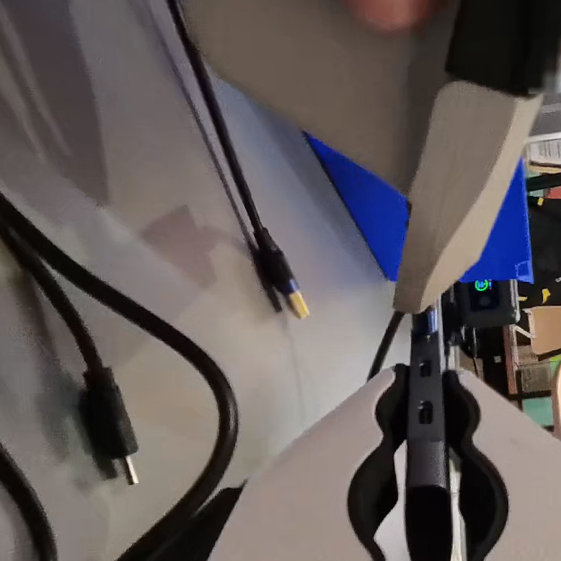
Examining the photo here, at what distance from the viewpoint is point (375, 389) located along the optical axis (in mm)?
118

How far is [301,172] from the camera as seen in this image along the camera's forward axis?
30.4cm

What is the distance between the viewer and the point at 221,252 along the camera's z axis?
0.216 m

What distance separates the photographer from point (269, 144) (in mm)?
277

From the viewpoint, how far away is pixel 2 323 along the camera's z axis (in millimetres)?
131

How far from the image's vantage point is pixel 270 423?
220mm

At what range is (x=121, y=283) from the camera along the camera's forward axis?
166 millimetres

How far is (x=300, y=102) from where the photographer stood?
0.373 feet

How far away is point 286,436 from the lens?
0.231 metres
